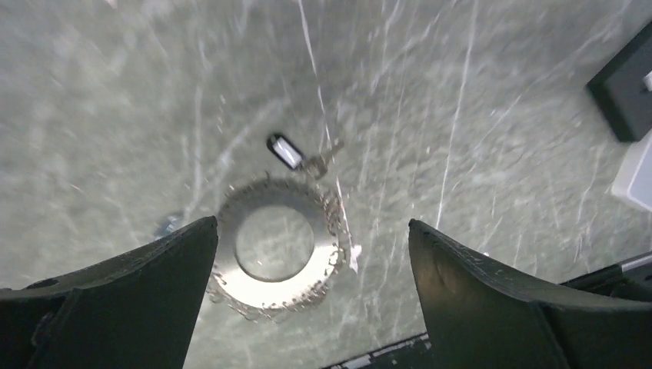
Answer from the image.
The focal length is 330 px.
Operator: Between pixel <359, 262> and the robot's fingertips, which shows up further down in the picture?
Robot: Pixel <359, 262>.
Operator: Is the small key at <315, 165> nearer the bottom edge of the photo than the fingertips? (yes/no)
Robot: No.
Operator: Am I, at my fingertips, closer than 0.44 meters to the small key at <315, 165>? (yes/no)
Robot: Yes.
